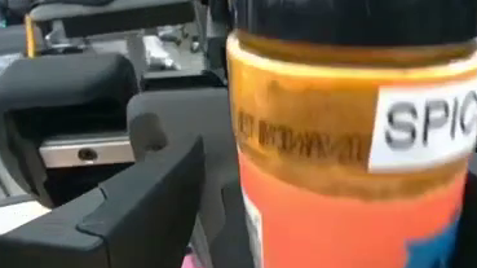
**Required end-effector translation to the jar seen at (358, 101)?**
0.1 centimeters to the right, then 3.4 centimeters up, then 4.6 centimeters back

